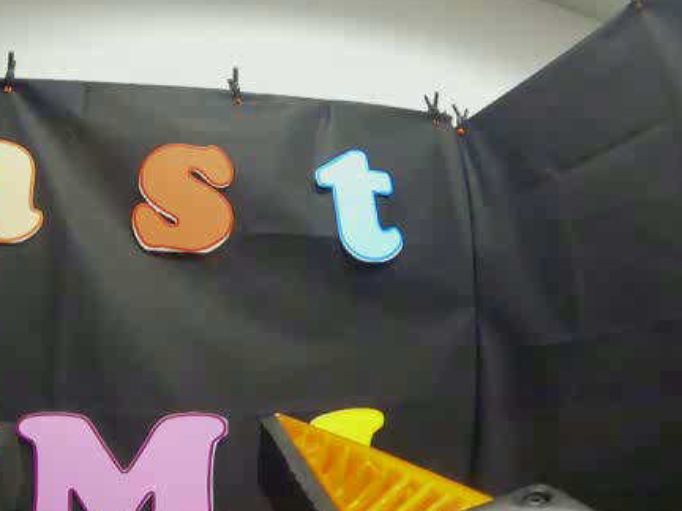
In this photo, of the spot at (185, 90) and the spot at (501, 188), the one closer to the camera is the spot at (185, 90).
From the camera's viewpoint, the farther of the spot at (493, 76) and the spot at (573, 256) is the spot at (493, 76).
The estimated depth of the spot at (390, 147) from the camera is 41.6 inches.
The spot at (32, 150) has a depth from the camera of 27.8 inches.
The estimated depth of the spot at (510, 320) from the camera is 40.1 inches.
